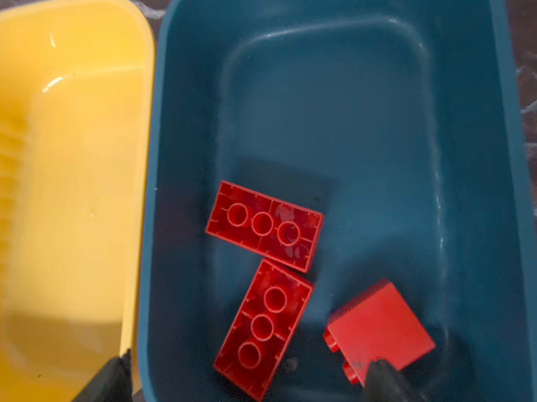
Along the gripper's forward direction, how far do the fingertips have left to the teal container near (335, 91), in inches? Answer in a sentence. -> To be level with the teal container near (335, 91), the gripper must still advance 6.3 inches.
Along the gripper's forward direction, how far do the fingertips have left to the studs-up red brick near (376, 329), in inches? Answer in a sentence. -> To be level with the studs-up red brick near (376, 329), the gripper must still advance 2.2 inches.
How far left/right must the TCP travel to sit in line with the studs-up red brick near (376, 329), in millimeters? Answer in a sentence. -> The side-to-side move that centers the gripper on the studs-up red brick near (376, 329) is 66 millimeters to the right.
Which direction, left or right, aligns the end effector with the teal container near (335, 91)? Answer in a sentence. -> Relative to the gripper, the teal container near (335, 91) is on the right.
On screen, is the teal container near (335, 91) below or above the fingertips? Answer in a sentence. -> In the photo, the teal container near (335, 91) is above the fingertips.
